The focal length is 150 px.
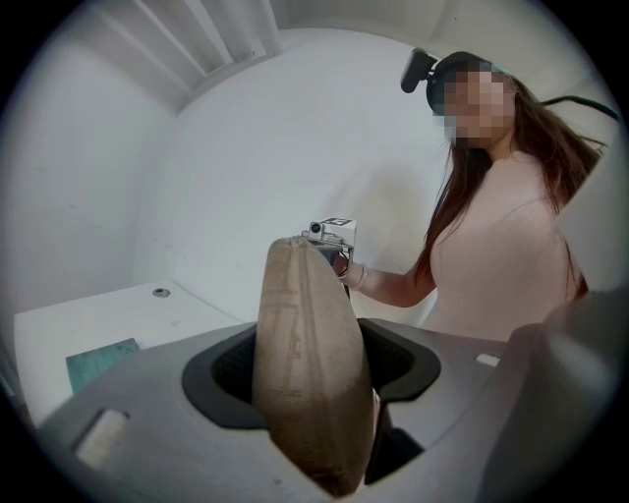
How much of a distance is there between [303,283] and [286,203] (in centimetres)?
40.7

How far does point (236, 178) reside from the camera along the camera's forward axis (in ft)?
1.517

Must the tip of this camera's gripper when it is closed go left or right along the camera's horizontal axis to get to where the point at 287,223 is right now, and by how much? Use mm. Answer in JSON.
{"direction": "left", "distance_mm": 91}

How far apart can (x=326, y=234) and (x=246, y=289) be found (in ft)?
1.144

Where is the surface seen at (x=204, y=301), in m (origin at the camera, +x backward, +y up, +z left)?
(-0.470, -0.198, 0.414)

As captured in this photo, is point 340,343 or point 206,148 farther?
point 206,148

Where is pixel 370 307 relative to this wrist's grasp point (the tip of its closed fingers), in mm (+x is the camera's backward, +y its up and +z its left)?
(-318, -127, -165)

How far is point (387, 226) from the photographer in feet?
1.379

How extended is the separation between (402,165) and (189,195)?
816mm

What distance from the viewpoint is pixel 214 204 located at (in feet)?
1.541

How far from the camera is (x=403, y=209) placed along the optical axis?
0.416 meters

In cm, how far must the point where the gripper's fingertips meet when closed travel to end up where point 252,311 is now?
44.1

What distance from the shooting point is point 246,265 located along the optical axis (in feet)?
1.498

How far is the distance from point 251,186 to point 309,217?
0.759 ft

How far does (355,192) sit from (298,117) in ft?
1.196

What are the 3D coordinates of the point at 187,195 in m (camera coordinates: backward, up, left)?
(-0.485, 0.225, 0.529)

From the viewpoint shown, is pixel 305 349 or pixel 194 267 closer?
pixel 305 349

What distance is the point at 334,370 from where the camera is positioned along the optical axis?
0.188 ft

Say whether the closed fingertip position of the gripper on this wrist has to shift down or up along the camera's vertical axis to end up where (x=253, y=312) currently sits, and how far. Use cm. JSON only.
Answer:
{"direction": "down", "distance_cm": 16.3}

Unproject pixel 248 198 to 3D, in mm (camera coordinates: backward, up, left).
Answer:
(-458, 168, 222)

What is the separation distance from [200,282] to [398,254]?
694 millimetres

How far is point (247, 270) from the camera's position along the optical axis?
1.496 ft

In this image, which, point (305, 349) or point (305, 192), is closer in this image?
point (305, 349)

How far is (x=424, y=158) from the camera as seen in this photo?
0.409 meters

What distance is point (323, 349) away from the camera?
61 millimetres
